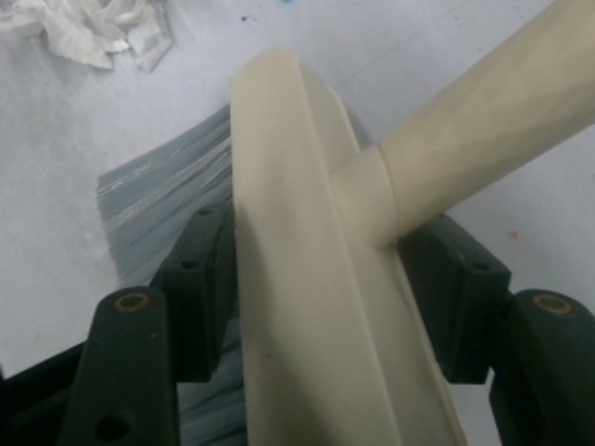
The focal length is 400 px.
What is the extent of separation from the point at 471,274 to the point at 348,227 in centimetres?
2.6

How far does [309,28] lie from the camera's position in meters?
0.17

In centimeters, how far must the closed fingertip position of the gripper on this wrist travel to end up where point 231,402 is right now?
6.1

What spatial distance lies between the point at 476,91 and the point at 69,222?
14.9cm

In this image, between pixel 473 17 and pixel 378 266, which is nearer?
pixel 378 266

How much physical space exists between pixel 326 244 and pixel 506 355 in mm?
39

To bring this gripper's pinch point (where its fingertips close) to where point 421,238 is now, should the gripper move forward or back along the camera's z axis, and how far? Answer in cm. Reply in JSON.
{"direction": "back", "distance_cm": 2.0}

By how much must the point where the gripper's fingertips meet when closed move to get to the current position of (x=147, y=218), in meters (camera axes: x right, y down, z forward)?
(-0.063, -0.010, 0.042)

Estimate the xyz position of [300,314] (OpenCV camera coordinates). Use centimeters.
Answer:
(0.0, 1.8, 8.1)

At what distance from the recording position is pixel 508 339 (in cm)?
7.2

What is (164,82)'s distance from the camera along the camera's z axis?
165mm

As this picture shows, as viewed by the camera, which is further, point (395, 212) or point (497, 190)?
point (497, 190)

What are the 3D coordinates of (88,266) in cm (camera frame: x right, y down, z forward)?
(-8.1, 1.7, 15.3)

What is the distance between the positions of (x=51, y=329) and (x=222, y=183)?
86 millimetres

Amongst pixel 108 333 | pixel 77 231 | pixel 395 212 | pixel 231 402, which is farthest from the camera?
pixel 77 231

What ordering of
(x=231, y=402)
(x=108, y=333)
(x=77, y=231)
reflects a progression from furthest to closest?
(x=77, y=231), (x=231, y=402), (x=108, y=333)

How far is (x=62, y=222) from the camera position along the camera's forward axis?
6.16 inches

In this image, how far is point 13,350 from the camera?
0.486 ft

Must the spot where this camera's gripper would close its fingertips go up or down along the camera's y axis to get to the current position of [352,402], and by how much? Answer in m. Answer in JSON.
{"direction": "down", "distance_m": 0.022}

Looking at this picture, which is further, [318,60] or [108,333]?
[318,60]

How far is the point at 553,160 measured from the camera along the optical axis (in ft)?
0.50

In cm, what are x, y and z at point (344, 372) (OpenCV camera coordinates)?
(0.8, 2.7, 7.2)

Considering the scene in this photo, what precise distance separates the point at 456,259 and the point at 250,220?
4.8cm

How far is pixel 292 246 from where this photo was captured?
89 mm

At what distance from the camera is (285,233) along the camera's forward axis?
9.2 cm

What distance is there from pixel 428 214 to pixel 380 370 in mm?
37

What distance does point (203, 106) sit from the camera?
0.16m
